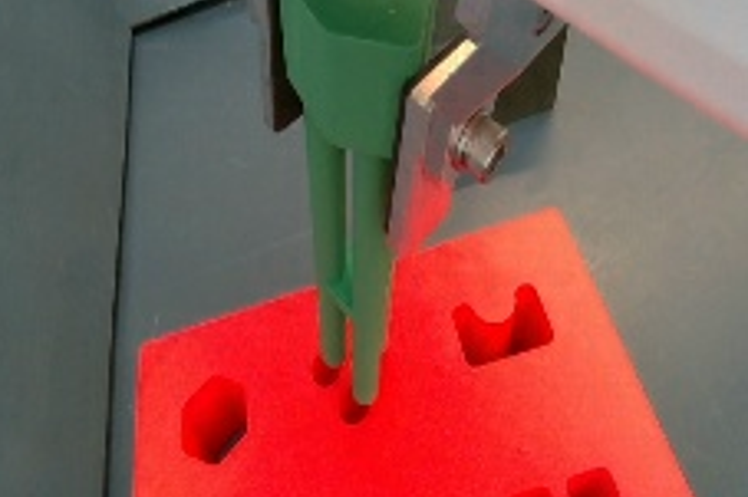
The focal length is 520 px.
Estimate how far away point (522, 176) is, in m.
0.347
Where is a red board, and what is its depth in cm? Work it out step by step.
Location: (512, 449)
Opposite edges: (136, 445), (667, 445)
Apparent span = 667 − 136 = 531 px
True span ≈ 23.4 cm
Depth = focal length × true span / apparent span = 520 × 23.4 / 531 = 22.9 cm
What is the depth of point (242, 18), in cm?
49.6
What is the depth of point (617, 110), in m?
0.358
